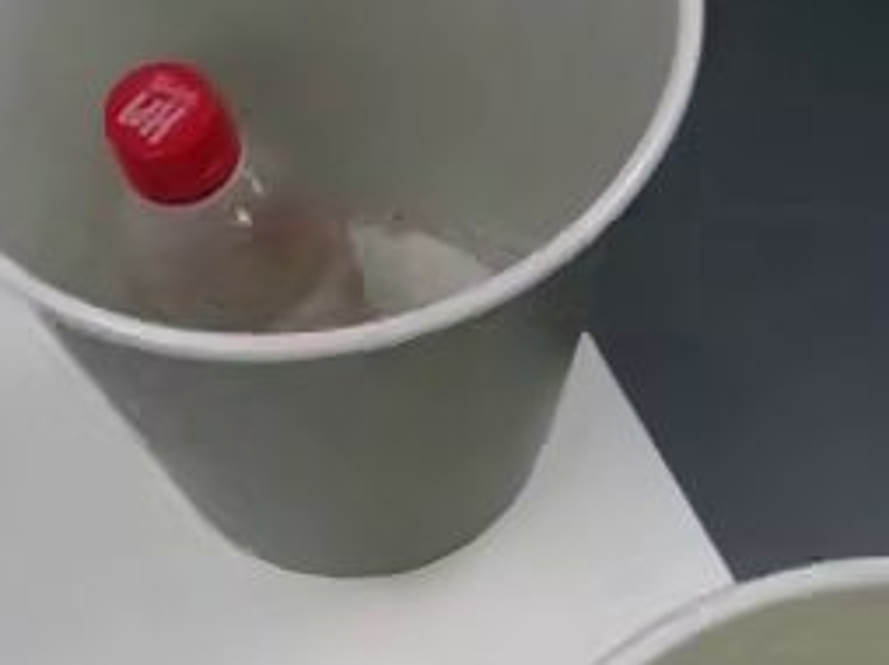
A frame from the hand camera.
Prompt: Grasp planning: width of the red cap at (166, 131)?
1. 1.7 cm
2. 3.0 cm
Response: 2

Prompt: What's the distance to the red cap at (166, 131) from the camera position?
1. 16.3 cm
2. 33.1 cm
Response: 2

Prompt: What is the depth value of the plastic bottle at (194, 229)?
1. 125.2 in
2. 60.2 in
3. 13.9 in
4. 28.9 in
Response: 3

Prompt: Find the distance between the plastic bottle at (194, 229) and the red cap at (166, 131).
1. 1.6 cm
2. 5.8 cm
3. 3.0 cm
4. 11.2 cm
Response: 3

